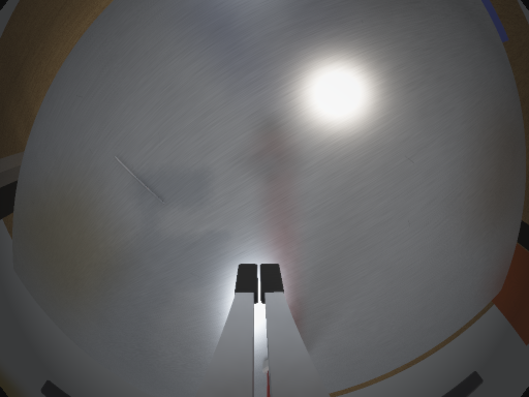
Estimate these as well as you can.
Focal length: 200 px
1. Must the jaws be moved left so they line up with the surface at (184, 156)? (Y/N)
Y
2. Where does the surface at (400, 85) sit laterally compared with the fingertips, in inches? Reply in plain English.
Compared with the fingertips, the surface at (400, 85) sits off to the side by 5.7 inches to the right.
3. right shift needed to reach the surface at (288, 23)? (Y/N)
Y
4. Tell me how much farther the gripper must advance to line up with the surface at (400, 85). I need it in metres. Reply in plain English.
The fingertips would draw level with the surface at (400, 85) after a forward move of 0.077 metres.
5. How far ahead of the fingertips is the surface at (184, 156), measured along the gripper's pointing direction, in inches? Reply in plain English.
Along the gripper's pointing direction, the surface at (184, 156) lies ahead of the fingertips by 4.0 inches.
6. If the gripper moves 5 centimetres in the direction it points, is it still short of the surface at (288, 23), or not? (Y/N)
Y
